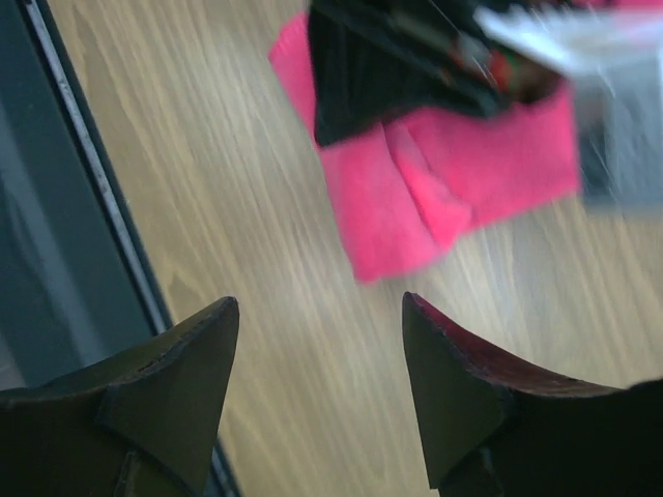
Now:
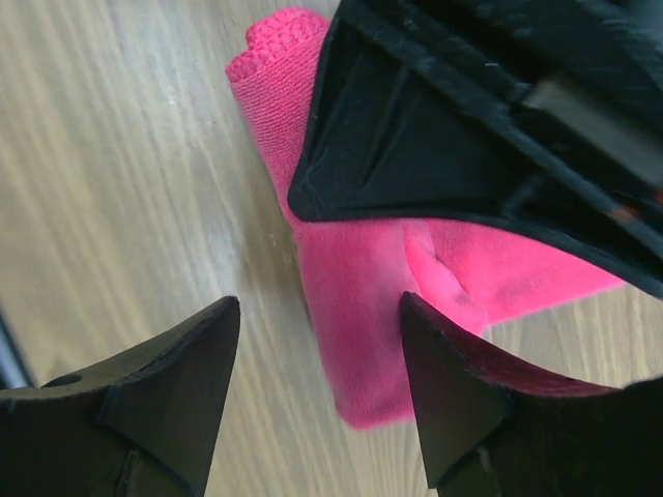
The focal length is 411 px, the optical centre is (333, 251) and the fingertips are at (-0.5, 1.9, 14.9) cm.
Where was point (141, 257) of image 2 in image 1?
[223, 197]
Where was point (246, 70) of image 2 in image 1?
[278, 54]
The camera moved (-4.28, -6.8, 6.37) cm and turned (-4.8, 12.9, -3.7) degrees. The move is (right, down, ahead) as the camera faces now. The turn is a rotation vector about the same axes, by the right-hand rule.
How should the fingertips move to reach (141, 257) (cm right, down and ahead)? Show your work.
Match in image 1: (223, 197)
Lens distortion: small
With the camera's turn undone = (223, 197) rotated by (4.8, -12.9, 3.7) degrees = (118, 144)
Disparity in y = 144 − 257 = -113 px
Pixels from centre = 144 − 251 = -107 px
Depth = (focal length × move down − pixels from centre × move ahead) ÷ disparity = (411 × (-6.8) − (-107) × 6.37) ÷ (-113) = (-2794.8 − (-681.59)) ÷ (-113) = -2113.21 ÷ (-113) = 18.7 cm
Right of the camera = (x − centre x) × depth ÷ focal length = (141 − 333) × 18.7 ÷ 411 = -8.7 cm
Down from the camera = (y − centre y) × depth ÷ focal length = (257 − 251) × 18.7 ÷ 411 = 0.3 cm
From the fingertips = (right, down, depth) − fingertips = (-8.7, 0.3, 18.7) − (-0.5, 1.9, 14.9) = (-8.2, -1.6, 3.8) cm
Would the fingertips close on that exact spot? no
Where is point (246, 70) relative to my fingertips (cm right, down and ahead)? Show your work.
Match in image 1: (278, 54)
Lens distortion: small
With the camera's turn undone = (278, 54) rotated by (4.8, -12.9, 3.7) degrees = (190, -10)
Disparity in y = -10 − 70 = -80 px
Pixels from centre = -10 − 251 = -261 px
Depth = (focal length × move down − pixels from centre × move ahead) ÷ disparity = (411 × (-6.8) − (-261) × 6.37) ÷ (-80) = (-2794.8 − (-1662.57)) ÷ (-80) = -1132.23 ÷ (-80) = 14.2 cm
Right of the camera = (x − centre x) × depth ÷ focal length = (246 − 333) × 14.2 ÷ 411 = -3.0 cm
Down from the camera = (y − centre y) × depth ÷ focal length = (70 − 251) × 14.2 ÷ 411 = -6.3 cm
From the fingertips = (right, down, depth) − fingertips = (-3.0, -6.3, 14.2) − (-0.5, 1.9, 14.9) = (-2.5, -8.2, -0.7) cm
Would the fingertips close on that exact spot? no
